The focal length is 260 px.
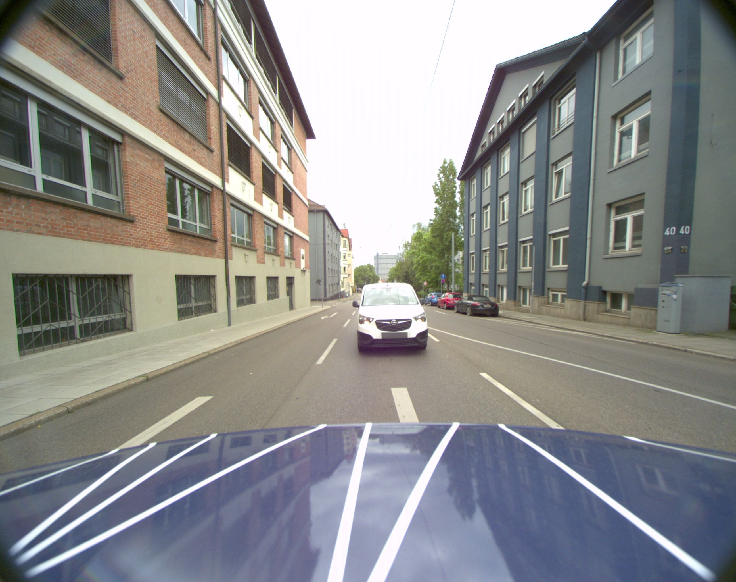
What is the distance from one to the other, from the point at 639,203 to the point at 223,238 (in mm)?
17407

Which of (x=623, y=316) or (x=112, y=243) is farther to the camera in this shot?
(x=623, y=316)

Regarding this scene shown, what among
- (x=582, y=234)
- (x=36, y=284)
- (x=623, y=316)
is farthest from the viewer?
(x=582, y=234)

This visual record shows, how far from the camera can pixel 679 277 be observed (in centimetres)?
874

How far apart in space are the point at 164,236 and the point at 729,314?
18.3 m

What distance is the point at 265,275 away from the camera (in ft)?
52.9

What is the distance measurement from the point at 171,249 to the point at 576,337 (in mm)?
14548

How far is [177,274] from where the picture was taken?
8.71 meters

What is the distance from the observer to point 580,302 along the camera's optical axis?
12762 millimetres

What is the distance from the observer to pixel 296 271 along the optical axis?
74.5 ft

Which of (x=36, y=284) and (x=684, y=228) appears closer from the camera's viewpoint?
(x=36, y=284)

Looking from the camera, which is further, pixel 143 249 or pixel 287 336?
pixel 287 336

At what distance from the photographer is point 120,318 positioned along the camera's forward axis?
6.97m

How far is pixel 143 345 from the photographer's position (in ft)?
24.1

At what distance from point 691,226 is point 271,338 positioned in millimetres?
15088

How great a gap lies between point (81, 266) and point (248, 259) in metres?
8.07

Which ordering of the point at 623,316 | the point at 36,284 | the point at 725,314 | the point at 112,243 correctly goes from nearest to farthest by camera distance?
the point at 36,284, the point at 112,243, the point at 725,314, the point at 623,316

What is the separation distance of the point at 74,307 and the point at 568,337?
577 inches

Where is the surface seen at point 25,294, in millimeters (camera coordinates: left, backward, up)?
(6561, -4938, -6)

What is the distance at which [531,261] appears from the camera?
1741 centimetres

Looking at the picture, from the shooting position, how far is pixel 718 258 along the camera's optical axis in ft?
28.9

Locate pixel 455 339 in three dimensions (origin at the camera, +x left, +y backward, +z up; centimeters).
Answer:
(-292, -874, -153)

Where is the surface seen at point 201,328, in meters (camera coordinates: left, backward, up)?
(6.43, -9.88, -1.33)
